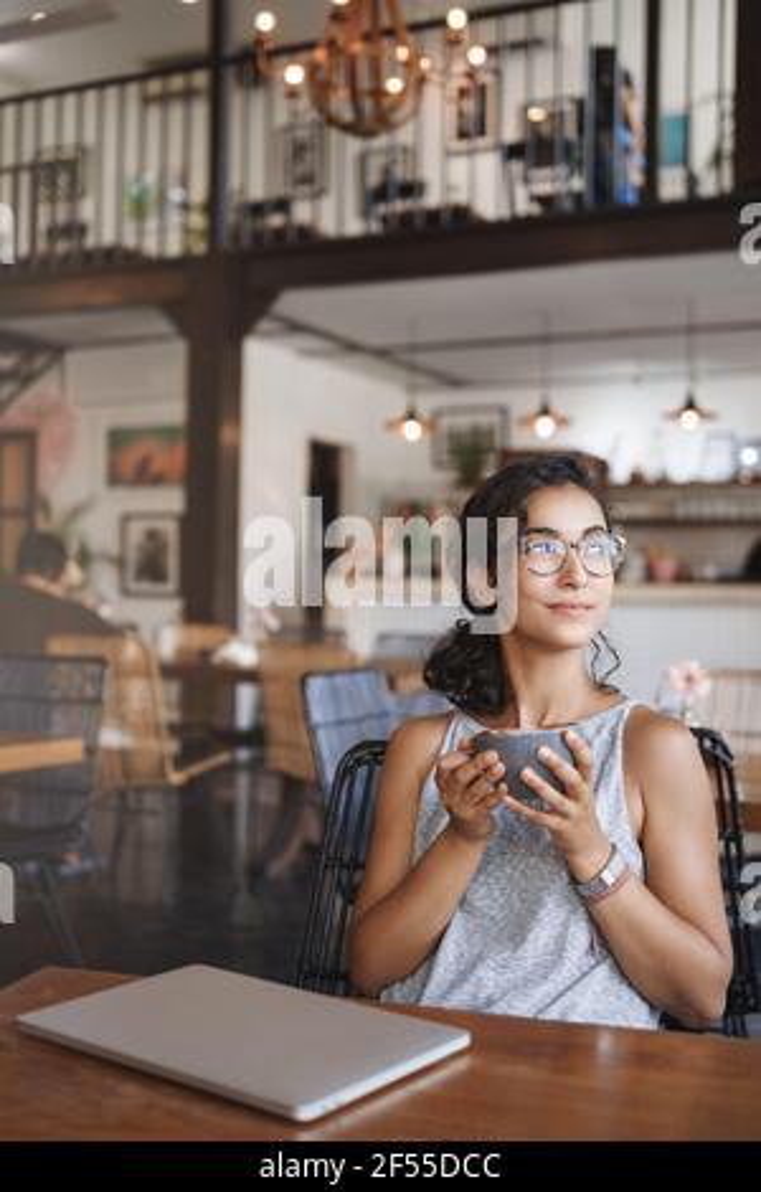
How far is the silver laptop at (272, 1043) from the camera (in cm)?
94.2
